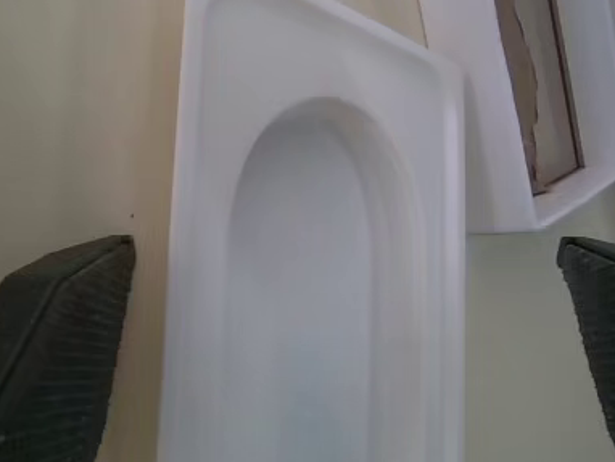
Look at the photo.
Of the two, point (127, 319) and point (322, 266), the one nearest the camera is point (127, 319).
The distance between the camera and point (388, 5) comes out to 16 cm.
Point (346, 45) appears at a camera distance of 12 cm.
